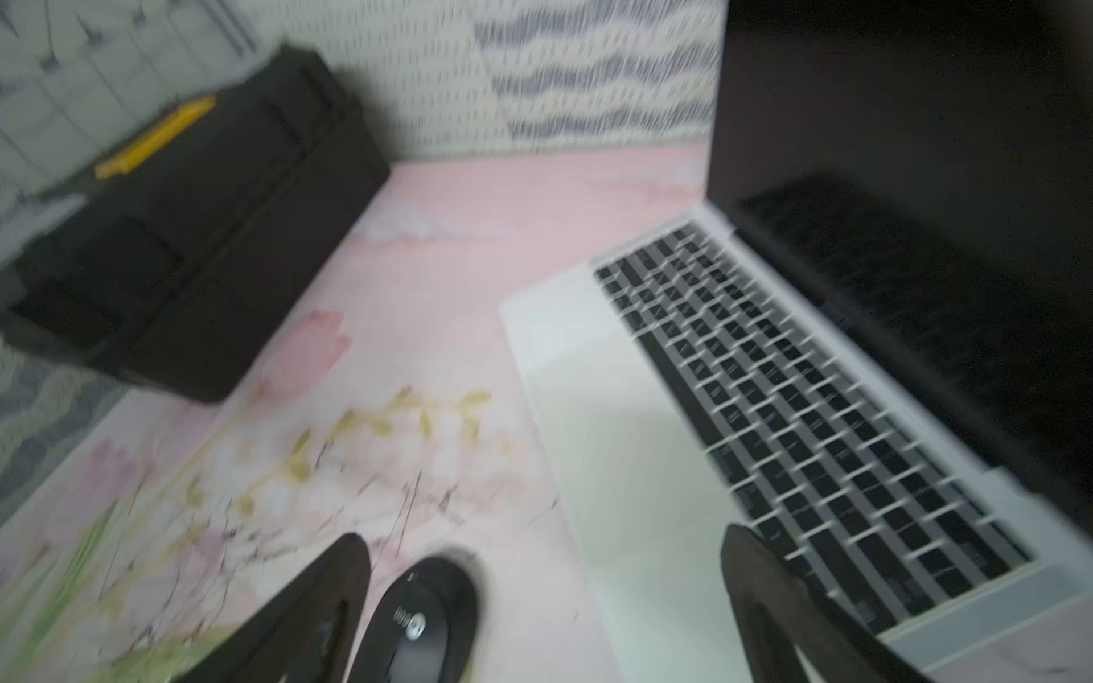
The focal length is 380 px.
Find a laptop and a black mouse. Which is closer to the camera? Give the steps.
Laptop: at (814, 366), depth ≈ 24.9 cm
Black mouse: at (419, 636), depth ≈ 21.2 cm
Compare the depths: 21.2 < 24.9
Closer: black mouse
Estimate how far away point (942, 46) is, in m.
0.155
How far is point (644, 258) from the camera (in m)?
0.345
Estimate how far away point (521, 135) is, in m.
0.547
